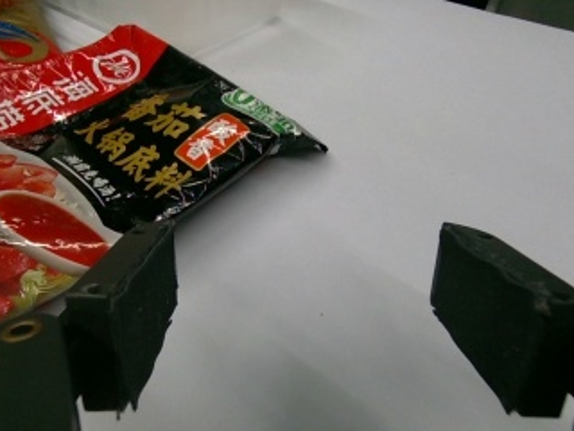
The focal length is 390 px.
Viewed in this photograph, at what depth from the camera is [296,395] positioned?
0.130 m

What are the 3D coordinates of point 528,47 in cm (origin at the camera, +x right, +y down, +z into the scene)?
(20.0, -13.9, 33.2)

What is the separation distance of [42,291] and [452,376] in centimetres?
14.1

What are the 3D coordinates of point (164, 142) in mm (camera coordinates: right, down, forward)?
(-55, -33, 172)

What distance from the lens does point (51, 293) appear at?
0.123 meters

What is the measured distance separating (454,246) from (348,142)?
0.470ft

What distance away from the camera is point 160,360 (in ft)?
0.443

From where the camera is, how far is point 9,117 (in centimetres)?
18.4

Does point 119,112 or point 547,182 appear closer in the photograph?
point 119,112

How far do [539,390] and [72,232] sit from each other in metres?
0.138

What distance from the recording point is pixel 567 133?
249 millimetres

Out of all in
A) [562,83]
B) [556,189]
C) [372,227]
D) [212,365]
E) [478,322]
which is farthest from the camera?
[562,83]

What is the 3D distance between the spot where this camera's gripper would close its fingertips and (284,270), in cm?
5.4

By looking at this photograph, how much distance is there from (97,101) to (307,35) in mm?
188

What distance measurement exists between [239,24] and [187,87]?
13.1 centimetres

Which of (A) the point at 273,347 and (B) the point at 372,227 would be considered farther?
(B) the point at 372,227

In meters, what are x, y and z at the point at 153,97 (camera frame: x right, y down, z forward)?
(-0.069, -0.061, 0.199)

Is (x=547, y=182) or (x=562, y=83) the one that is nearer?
(x=547, y=182)

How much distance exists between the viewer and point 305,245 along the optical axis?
0.174 metres

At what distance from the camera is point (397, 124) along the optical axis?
243 millimetres

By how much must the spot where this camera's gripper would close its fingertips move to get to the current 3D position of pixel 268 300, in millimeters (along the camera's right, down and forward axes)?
(-10, 27, 41)

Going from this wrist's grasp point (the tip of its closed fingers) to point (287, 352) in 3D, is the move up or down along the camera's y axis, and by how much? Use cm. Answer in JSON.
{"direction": "down", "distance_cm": 4.3}

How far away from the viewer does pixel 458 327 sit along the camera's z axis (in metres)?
0.091

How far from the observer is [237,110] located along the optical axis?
7.29 inches

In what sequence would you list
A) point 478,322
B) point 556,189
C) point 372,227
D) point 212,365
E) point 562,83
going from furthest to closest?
1. point 562,83
2. point 556,189
3. point 372,227
4. point 212,365
5. point 478,322

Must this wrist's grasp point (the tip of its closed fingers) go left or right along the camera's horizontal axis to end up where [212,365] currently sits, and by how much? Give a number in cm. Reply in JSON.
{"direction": "left", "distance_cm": 2.9}

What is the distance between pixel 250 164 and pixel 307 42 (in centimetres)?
18.2
